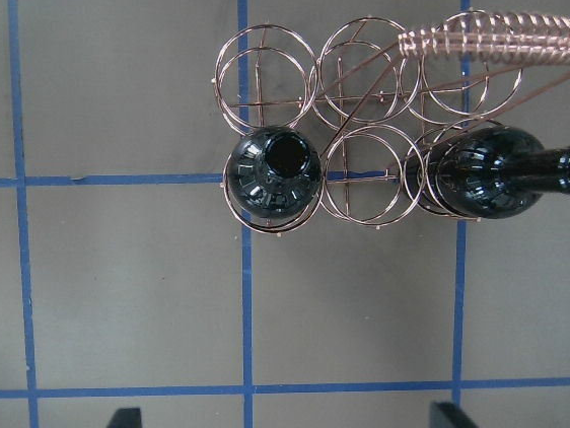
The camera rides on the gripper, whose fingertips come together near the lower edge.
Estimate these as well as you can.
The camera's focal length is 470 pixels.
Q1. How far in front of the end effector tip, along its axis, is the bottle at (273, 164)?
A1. Around 10.6 cm to go.

